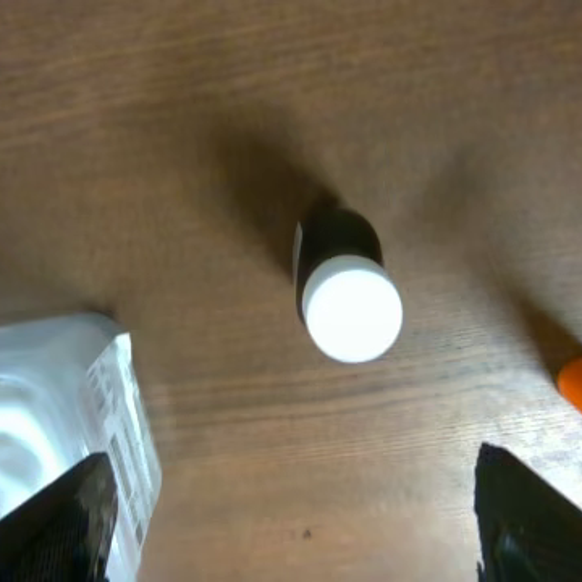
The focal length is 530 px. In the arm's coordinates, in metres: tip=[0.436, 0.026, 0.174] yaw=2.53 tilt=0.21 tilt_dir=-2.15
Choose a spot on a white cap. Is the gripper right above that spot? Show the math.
White cap: pixel (350, 296)
Going straight down, the gripper lands at: (279, 279)
Offset right in the picture ≈ 0.022 m
Offset up in the picture ≈ 0.017 m (as if seen from straight overhead; perspective puts the point's pixel below the landing spot)
Picture right, in the arm's axes = (cos(yaw), sin(yaw)) = (cos(2.53), sin(2.53)) = (-0.819, 0.574)
Picture up, in the arm's axes = (-sin(yaw), cos(yaw)) = (-0.574, -0.819)
Move = offset right · picture right + offset up · picture up = 0.022 · (-0.819, 0.574) + 0.017 · (-0.574, -0.819) = (-0.028, -0.001) m
New position = tip + move = (0.436, 0.026) + (-0.028, -0.001) = (0.408, 0.025) m
Distance to move = √((-0.028)² + (-0.001)²) = 0.028 m
Lined up (within 0.02 m)? 0.028 ≥ 0.02, so no
